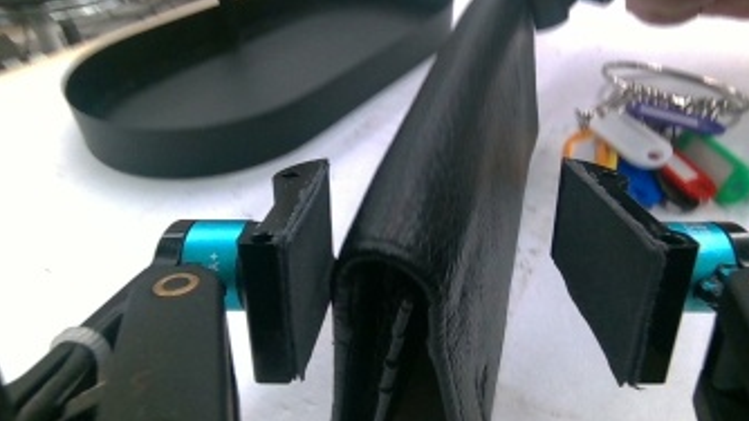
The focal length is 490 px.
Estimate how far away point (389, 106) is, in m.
0.304
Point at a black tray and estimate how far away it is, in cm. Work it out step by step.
Position in the image: (205, 95)
Opposite edges: (85, 137), (449, 10)
Apparent span = √((449 − 85)² + (137 − 10)²) = 386 px
Physical span ≈ 24.4 cm
Depth = focal length × physical span ÷ apparent span = 490 × 24.4 ÷ 386 = 31.0 cm
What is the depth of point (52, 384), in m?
0.061
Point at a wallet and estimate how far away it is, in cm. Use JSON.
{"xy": [422, 272], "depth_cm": 8.1}
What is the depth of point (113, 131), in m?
0.231
